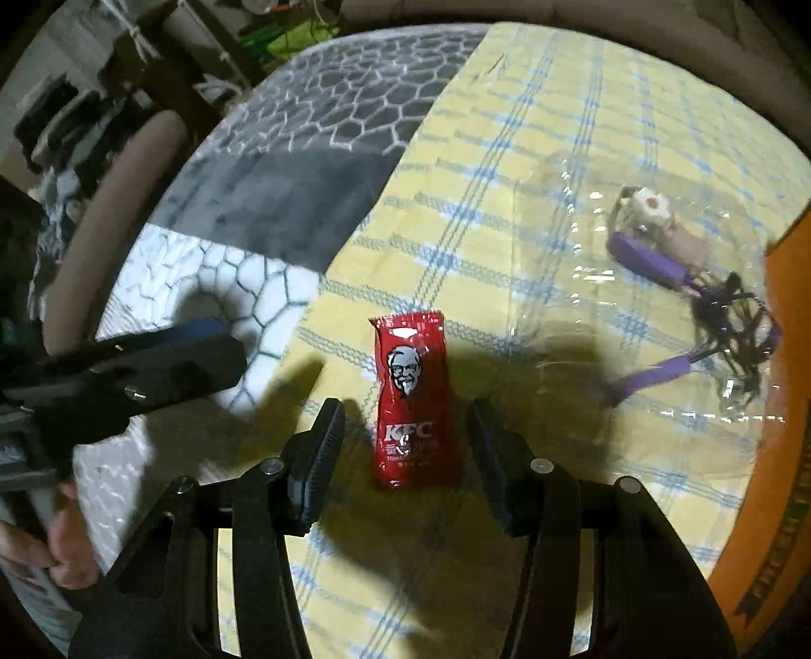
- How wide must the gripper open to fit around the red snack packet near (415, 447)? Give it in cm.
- 2.9 cm.
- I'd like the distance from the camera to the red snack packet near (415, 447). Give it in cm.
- 11.8 cm.
